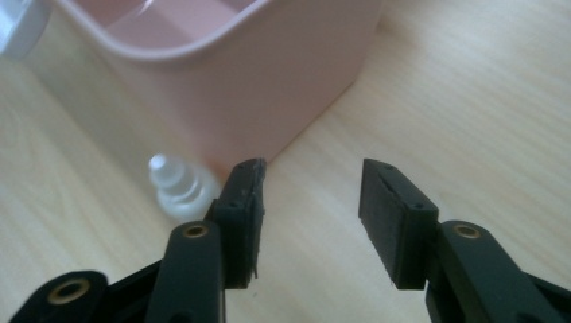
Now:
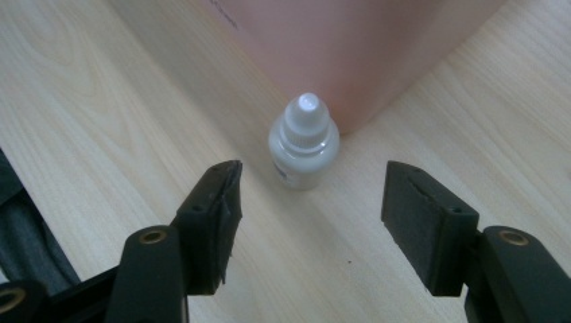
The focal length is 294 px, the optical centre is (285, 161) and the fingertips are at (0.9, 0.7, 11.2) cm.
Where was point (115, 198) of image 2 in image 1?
[45, 259]
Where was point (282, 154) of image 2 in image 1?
[165, 204]
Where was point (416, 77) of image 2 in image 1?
[302, 126]
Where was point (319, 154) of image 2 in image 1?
[195, 199]
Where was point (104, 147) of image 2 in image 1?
[38, 214]
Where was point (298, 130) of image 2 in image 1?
[162, 183]
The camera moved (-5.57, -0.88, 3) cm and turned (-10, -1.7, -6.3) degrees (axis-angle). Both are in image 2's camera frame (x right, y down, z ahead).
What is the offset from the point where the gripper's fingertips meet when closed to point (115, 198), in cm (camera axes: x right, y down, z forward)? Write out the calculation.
Same point in image 1: (45, 259)
Lens distortion: small
Without the rotation = (45, 259) rotated by (10, 1.7, 6.3) degrees = (61, 179)
Parallax in x = 61 - 115 = -54 px
Pixels from centre = 61 - 285 = -224 px
Depth = (focal length · move right - pixels from centre · move ahead) / parallax = (294 · (-5.57) - (-224) · 3) / (-54) = (-1637.58 - (-672)) / (-54) = -965.58 / (-54) = 17.9 cm
Right of the camera ≈ -10.5 cm
Down from the camera ≈ 2.3 cm
From the fingertips = (right, down, depth) - fingertips = (-10.5, 2.3, 17.9) - (0.9, 0.7, 11.2) = (-11.4, 1.6, 6.7) cm
If I closed now, would that point be between the fingertips? no
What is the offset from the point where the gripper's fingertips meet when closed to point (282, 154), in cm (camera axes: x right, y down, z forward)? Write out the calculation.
Same point in image 1: (165, 204)
Lens distortion: small
Without the rotation = (165, 204) rotated by (10, 1.7, 6.3) degrees = (175, 140)
Parallax in x = 175 - 282 = -107 px
Pixels from centre = 175 - 285 = -110 px
Depth = (focal length · move right - pixels from centre · move ahead) / parallax = (294 · (-5.57) - (-110) · 3) / (-107) = (-1637.58 - (-330)) / (-107) = -1307.58 / (-107) = 12.2 cm
Right of the camera = (x - centre x) · depth / focal length = (282 - 285) · 12.2 / 294 = -0.1 cm
Down from the camera = (y - centre y) · depth / focal length = (154 - 161) · 12.2 / 294 = -0.3 cm
From the fingertips = (right, down, depth) - fingertips = (-0.1, -0.3, 12.2) - (0.9, 0.7, 11.2) = (-1.0, -1.0, 1.0) cm
If I closed now, would that point be between the fingertips? maybe
